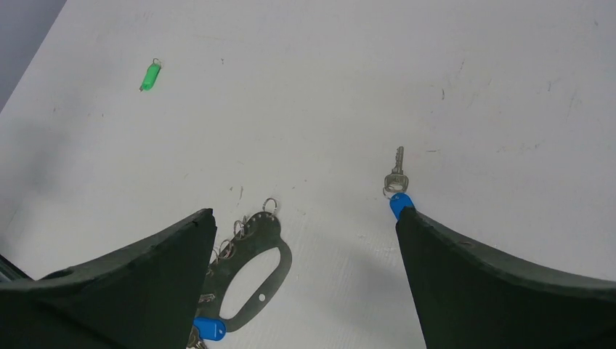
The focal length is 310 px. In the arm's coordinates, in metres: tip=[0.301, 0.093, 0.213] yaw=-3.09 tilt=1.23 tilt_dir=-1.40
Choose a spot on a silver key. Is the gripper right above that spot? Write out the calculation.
Silver key: at (396, 181)
Going straight down, the gripper lands at: (369, 251)
Offset right in the image ≈ 0.035 m
Offset up in the image ≈ 0.073 m
Image right, in the arm's axes = (cos(yaw), sin(yaw)) = (cos(-3.09), sin(-3.09)) = (-0.999, -0.052)
Image up, in the arm's axes = (-sin(yaw), cos(yaw)) = (0.052, -0.999)
Move = offset right × image right + offset up × image up = 0.035 × (-0.999, -0.052) + 0.073 × (0.052, -0.999) = (-0.031, -0.075) m
Goal = tip + move = (0.301, 0.093) + (-0.031, -0.075) = (0.270, 0.018) m
Distance to move = √((-0.031)² + (-0.075)²) = 0.081 m
Lined up (within 0.02 m)? 0.081 ≥ 0.02, so no
